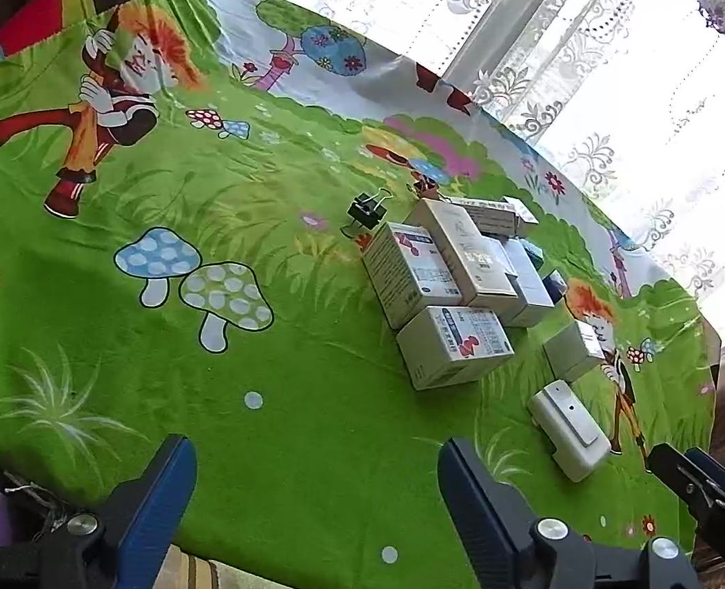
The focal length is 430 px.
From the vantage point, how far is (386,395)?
261mm

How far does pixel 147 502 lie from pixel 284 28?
0.598 metres

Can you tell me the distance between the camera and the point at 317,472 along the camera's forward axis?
0.207m

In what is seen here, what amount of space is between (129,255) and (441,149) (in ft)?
1.432

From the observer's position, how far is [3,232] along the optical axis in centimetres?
18.1

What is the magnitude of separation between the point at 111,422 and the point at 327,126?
0.382 meters

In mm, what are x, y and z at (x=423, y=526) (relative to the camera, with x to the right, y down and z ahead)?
(38, 132, 216)

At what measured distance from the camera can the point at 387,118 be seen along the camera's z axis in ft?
1.756

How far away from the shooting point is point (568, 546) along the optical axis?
6.4cm

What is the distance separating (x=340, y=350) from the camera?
0.264 metres

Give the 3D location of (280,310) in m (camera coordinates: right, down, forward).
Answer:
(-0.050, 0.010, 0.258)

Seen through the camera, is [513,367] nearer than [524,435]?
No

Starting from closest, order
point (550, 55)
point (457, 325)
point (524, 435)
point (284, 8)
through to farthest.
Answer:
1. point (457, 325)
2. point (524, 435)
3. point (284, 8)
4. point (550, 55)

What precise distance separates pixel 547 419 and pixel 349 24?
2.067 ft

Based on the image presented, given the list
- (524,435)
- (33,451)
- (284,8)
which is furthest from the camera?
(284,8)

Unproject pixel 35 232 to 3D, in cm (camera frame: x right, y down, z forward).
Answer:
(-19.6, -4.3, 20.0)

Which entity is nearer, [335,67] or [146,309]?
[146,309]

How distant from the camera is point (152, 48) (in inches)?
12.72

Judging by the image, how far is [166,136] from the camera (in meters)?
0.310

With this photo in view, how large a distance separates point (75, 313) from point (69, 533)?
0.164 metres

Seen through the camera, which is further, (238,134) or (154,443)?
(238,134)

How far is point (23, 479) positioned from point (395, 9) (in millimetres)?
726

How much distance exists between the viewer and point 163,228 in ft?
0.828
